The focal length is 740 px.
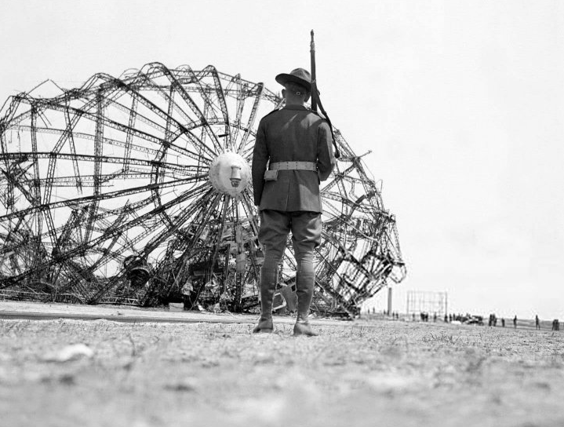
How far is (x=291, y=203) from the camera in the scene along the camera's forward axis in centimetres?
725

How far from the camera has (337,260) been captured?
27.2 meters

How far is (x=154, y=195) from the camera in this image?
22648mm

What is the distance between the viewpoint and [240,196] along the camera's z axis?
2332cm

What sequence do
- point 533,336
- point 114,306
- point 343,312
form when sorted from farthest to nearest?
point 343,312, point 114,306, point 533,336

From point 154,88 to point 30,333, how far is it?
17.9 metres

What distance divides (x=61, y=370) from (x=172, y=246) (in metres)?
20.1

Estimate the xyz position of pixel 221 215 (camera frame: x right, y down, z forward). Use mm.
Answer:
(-1890, 59, 23197)

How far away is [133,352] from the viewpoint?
418 cm

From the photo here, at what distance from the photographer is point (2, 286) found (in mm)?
22902

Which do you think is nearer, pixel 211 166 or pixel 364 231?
pixel 211 166

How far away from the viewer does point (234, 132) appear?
78.2ft

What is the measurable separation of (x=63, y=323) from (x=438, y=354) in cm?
444

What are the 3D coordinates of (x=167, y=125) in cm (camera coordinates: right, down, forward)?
(-354, -273, 2276)

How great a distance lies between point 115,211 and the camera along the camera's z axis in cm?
2262

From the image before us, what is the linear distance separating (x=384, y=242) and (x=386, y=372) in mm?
25561

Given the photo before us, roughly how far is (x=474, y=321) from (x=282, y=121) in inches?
2136

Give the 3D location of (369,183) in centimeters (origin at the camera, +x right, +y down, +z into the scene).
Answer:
(337, -116, 2851)

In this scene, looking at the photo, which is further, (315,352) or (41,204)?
(41,204)

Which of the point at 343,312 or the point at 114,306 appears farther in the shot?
the point at 343,312

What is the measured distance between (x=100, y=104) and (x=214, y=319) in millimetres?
10753

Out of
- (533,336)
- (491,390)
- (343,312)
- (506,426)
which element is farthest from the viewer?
(343,312)

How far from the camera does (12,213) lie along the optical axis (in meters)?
22.7
